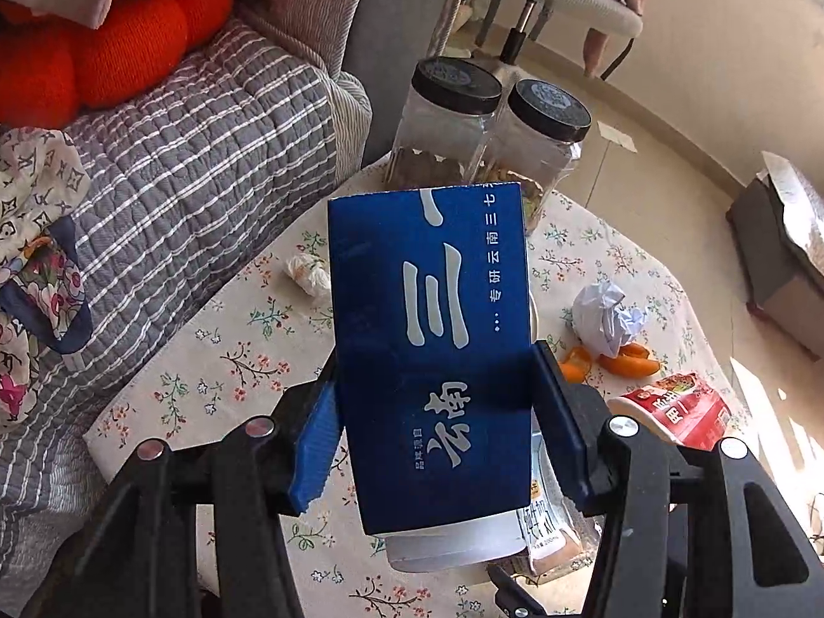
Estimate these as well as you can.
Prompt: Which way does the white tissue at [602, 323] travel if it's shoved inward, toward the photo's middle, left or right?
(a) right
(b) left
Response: (b) left

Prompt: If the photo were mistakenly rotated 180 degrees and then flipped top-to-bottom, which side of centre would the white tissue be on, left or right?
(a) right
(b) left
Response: (b) left

